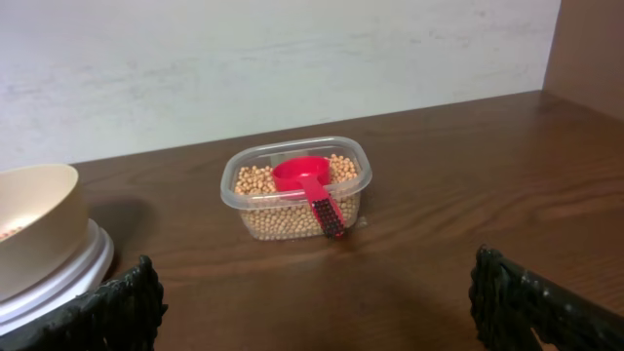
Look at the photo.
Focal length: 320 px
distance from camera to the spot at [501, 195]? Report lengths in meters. Maybe 0.376 m.
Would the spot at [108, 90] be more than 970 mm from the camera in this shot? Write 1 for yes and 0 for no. 0
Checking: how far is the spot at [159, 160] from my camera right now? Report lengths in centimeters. That's 56.8 cm.
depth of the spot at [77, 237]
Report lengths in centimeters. Roughly 30.9 cm.
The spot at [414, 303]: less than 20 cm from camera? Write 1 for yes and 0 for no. 0
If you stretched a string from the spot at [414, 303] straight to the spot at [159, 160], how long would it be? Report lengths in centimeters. That's roughly 48.7 cm.
